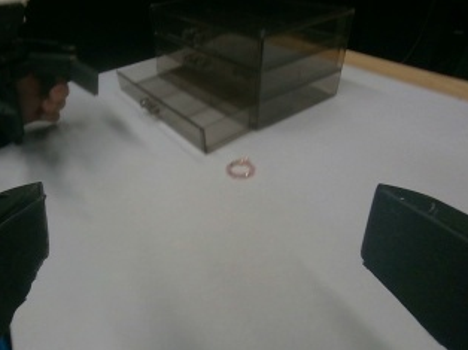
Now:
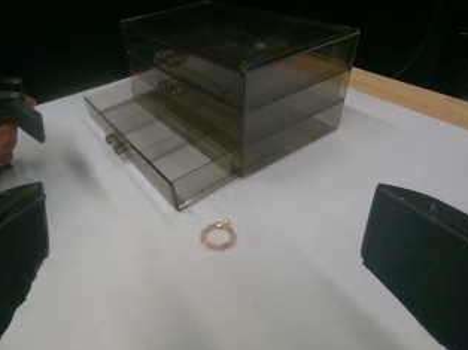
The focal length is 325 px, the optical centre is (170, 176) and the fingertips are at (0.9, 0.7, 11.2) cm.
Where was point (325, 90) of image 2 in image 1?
[326, 62]
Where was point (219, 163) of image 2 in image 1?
[239, 117]
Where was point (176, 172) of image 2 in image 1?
[205, 121]
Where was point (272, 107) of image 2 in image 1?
[283, 71]
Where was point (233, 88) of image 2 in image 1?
[251, 54]
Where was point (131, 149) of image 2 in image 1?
[164, 108]
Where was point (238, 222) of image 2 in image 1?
[256, 160]
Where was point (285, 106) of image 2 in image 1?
[293, 72]
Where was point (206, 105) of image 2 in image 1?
[226, 73]
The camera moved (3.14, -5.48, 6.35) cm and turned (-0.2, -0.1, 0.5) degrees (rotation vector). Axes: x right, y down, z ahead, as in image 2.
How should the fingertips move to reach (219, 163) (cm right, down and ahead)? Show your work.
Match in image 1: (239, 117)
Lens distortion: small
Without the rotation = (239, 117) rotated by (0.2, 0.1, -0.5) degrees = (239, 115)
Disparity in y = 115 - 163 = -48 px
Pixels from centre = 115 - 176 = -61 px
Depth = (focal length * move down - pixels from centre * move ahead) / disparity = (325 * (-5.48) - (-61) * 6.35) / (-48) = (-1781 - (-387.35)) / (-48) = -1393.65 / (-48) = 29.0 cm
Right of the camera = (x - centre x) * depth / focal length = (219 - 170) * 29.0 / 325 = 4.4 cm
Down from the camera = (y - centre y) * depth / focal length = (163 - 176) * 29.0 / 325 = -1.2 cm
Offset = (right, down, depth) - fingertips = (4.4, -1.2, 29.0) - (0.9, 0.7, 11.2) = (3.5, -1.9, 17.8) cm
Between the fingers? no
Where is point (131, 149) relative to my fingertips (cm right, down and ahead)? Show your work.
Match in image 1: (164, 108)
Lens distortion: small
Without the rotation = (164, 108) rotated by (0.2, 0.1, -0.5) degrees = (164, 107)
Disparity in y = 107 - 149 = -42 px
Pixels from centre = 107 - 176 = -69 px
Depth = (focal length * move down - pixels from centre * move ahead) / disparity = (325 * (-5.48) - (-69) * 6.35) / (-42) = (-1781 - (-438.15)) / (-42) = -1342.85 / (-42) = 32.0 cm
Right of the camera = (x - centre x) * depth / focal length = (131 - 170) * 32.0 / 325 = -3.8 cm
Down from the camera = (y - centre y) * depth / focal length = (149 - 176) * 32.0 / 325 = -2.7 cm
Offset = (right, down, depth) - fingertips = (-3.8, -2.7, 32.0) - (0.9, 0.7, 11.2) = (-4.7, -3.4, 20.8) cm
Between the fingers? no
